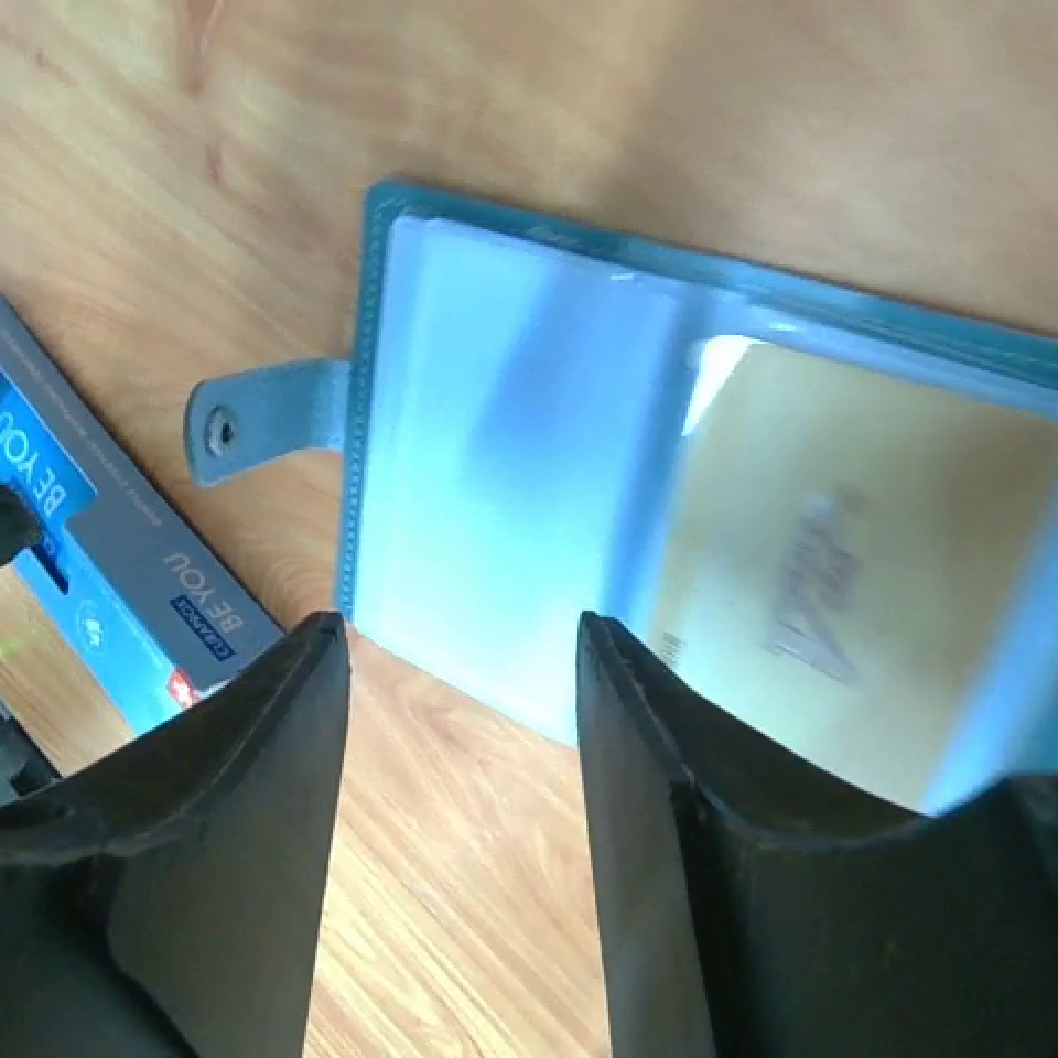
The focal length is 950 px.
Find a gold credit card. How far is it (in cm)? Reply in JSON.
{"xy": [869, 483], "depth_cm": 14.6}
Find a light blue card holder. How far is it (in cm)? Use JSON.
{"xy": [499, 417], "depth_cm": 18.3}
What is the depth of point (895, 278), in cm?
14.4
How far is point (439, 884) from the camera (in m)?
0.249
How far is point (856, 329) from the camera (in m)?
0.144
